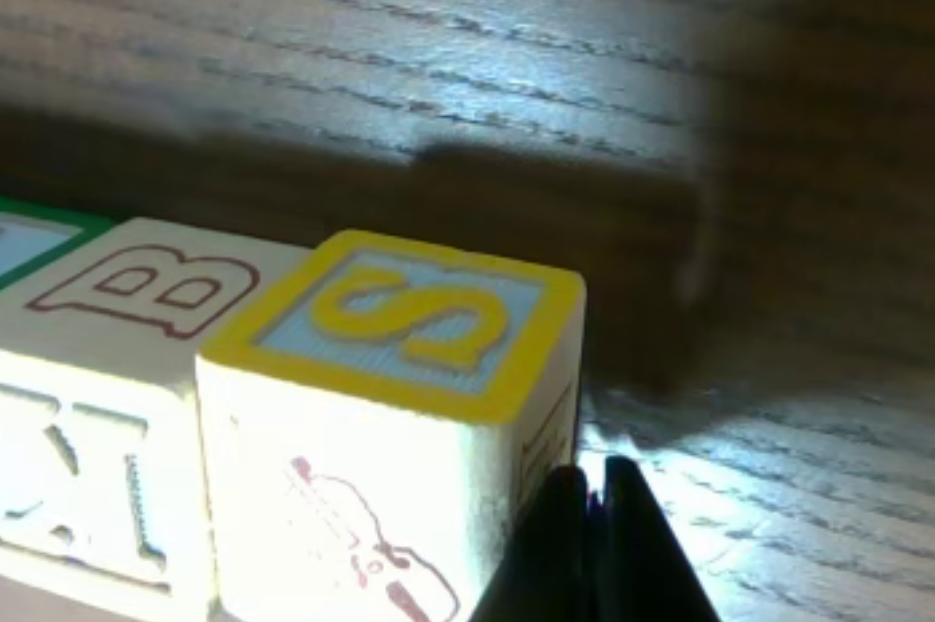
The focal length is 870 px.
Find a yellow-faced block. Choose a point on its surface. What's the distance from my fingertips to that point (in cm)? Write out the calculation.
Where the fingertips would meet: at (571, 535), depth ~ 9.5 cm
Yellow-faced block: at (387, 376), depth ~ 7.5 cm
Ahead = object depth - fingertip depth = 7.5 - 9.5 = -2.0 cm
Right of the fingertips ~ -1.6 cm
Down from the fingertips ~ -2.1 cm
Distance = sqrt(ahead**2 + right**2 + down**2) = sqrt((-2.0)**2 + (-1.6)**2 + (-2.1)**2) = 3.3 cm
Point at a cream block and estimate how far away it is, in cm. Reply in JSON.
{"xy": [73, 349], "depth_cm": 8.2}
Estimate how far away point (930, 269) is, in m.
0.087
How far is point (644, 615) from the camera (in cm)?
6.2
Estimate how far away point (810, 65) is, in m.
0.083
